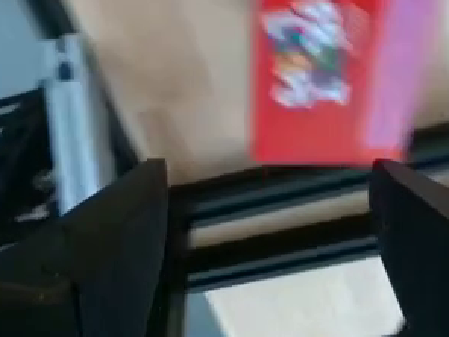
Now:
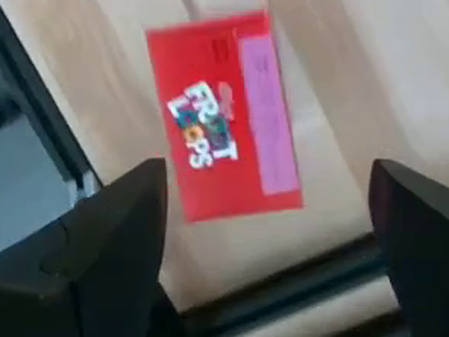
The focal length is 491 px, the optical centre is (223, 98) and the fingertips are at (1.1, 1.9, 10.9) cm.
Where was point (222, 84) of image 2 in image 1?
[353, 8]
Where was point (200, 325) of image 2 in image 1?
[186, 209]
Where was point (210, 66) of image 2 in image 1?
out of view
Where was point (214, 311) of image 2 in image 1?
[201, 195]
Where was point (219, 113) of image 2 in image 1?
[339, 45]
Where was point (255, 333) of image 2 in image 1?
[242, 218]
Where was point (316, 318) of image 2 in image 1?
[301, 210]
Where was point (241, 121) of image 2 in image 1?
[361, 59]
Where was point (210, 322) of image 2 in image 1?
[195, 206]
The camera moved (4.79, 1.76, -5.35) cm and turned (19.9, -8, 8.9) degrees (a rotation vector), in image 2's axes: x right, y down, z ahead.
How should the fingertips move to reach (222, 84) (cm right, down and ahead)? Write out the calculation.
In image 1: (353, 8)
Lens distortion: small
With the camera's turn undone = (353, 8) rotated by (-19.9, 8, -8.9) degrees = (425, 154)
Shift in x = 425 − 222 = 203 px
Pixels from centre = 425 − 223 = 202 px
Depth = (focal length × move right − pixels from centre × move ahead) ÷ shift = (491 × 4.79 − 202 × (-5.35)) ÷ 203 = (2351.89 − (-1080.7)) ÷ 203 = 3432.59 ÷ 203 = 16.9 cm
Right of the camera = (x − centre x) × depth ÷ focal length = (222 − 223) × 16.9 ÷ 491 = 0.0 cm
Down from the camera = (y − centre y) × depth ÷ focal length = (84 − 98) × 16.9 ÷ 491 = -0.5 cm
From the fingertips = (right, down, depth) − fingertips = (0.0, -0.5, 16.9) − (1.1, 1.9, 10.9) = (-1.1, -2.4, 6.0) cm
Between the fingers? no
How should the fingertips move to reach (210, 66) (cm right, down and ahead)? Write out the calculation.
In image 1: out of view, so can't triangulate
Depth ≈ 16.7 cm
Right of the camera = (x − centre x) × depth ÷ focal length = (210 − 223) × 16.7 ÷ 491 = -0.4 cm
Down from the camera = (y − centre y) × depth ÷ focal length = (66 − 98) × 16.7 ÷ 491 = -1.1 cm
From the fingertips = (right, down, depth) − fingertips = (-0.4, -1.1, 16.7) − (1.1, 1.9, 10.9) = (-1.5, -3.0, 5.8) cm
Between the fingers? no
